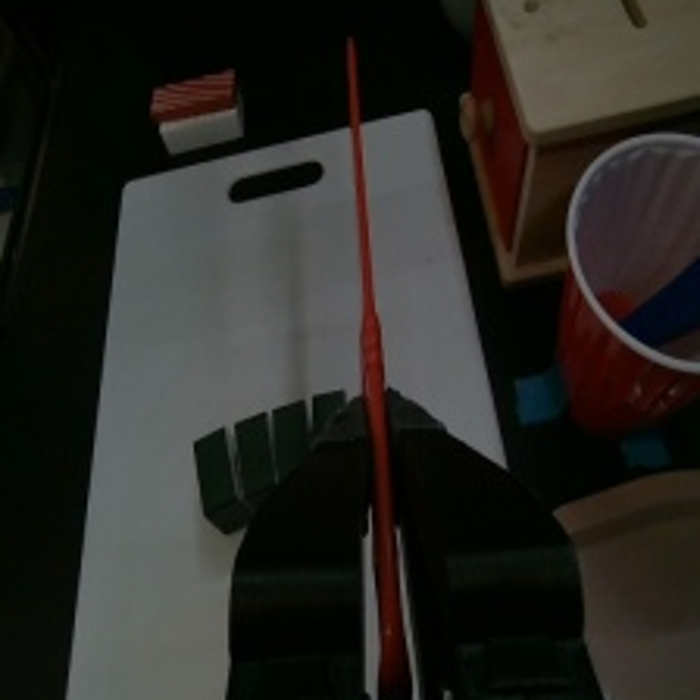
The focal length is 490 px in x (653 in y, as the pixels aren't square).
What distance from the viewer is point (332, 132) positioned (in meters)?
0.445

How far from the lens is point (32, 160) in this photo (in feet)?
1.603

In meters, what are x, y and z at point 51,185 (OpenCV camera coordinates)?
(-0.288, -0.118, 0.471)

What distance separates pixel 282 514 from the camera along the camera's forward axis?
84 millimetres

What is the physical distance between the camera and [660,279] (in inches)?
11.20

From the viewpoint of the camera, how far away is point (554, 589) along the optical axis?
0.070 meters

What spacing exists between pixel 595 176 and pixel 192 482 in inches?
11.01

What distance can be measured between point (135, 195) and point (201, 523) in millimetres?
252

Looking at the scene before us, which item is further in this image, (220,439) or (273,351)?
(273,351)

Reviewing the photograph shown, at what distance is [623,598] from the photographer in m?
0.265

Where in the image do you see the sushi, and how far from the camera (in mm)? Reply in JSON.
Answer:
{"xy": [289, 435], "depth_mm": 290}

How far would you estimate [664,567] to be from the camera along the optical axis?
0.880ft

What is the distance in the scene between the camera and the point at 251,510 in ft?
0.961

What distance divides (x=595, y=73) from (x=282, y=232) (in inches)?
9.39

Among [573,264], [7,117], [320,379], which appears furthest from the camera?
[7,117]

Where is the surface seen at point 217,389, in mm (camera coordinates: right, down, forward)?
(-97, 21, 356)

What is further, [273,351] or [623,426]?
[273,351]

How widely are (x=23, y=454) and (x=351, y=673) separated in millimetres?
377
